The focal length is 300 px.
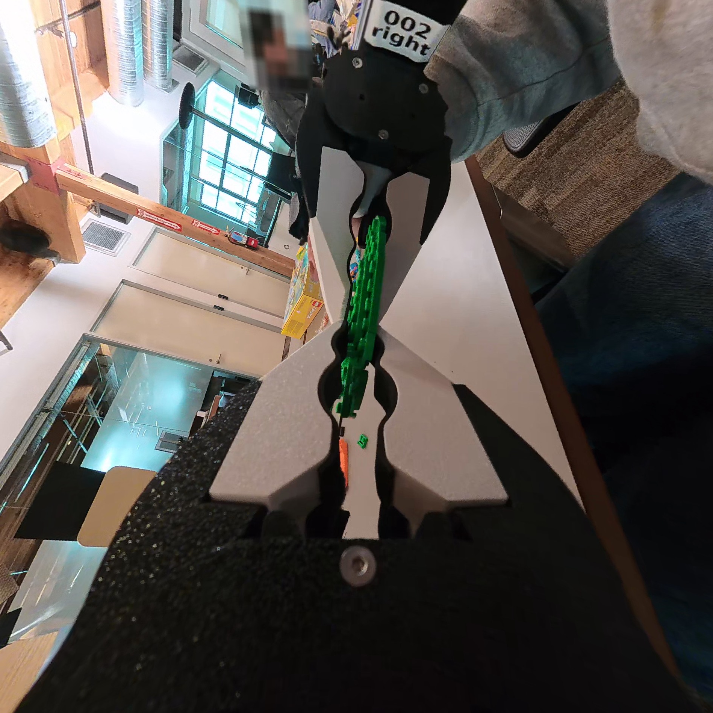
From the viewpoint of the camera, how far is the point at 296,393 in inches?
3.57

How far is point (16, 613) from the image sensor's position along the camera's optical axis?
115.1 cm

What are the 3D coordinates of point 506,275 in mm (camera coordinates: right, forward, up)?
(132, 268, 72)

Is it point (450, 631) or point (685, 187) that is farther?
point (685, 187)

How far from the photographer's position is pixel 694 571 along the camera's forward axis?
0.224m

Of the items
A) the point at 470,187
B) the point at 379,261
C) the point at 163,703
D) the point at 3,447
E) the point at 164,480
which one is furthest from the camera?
the point at 3,447

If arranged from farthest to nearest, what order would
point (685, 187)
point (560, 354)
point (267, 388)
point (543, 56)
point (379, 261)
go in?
point (560, 354) → point (685, 187) → point (543, 56) → point (379, 261) → point (267, 388)

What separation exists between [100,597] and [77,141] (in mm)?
6069

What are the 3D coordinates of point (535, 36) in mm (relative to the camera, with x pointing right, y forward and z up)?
(130, 220, 232)

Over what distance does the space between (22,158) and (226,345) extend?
2.717 meters

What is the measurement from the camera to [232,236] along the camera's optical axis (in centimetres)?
365.5

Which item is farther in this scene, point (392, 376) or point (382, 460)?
point (392, 376)

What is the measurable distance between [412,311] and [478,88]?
0.708 feet

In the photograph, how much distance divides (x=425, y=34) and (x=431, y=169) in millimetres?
60

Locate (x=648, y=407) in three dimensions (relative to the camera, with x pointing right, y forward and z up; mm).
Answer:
(299, 313, -52)

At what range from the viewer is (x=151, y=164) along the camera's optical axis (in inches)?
167.94

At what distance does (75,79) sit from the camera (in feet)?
10.170

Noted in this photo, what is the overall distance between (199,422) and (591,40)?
234.3 cm

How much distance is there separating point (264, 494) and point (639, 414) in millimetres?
412

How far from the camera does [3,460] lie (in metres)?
2.820

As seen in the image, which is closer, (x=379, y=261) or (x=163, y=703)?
(x=163, y=703)

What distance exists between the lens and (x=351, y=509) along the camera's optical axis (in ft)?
1.240

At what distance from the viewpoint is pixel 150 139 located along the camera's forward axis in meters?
4.012
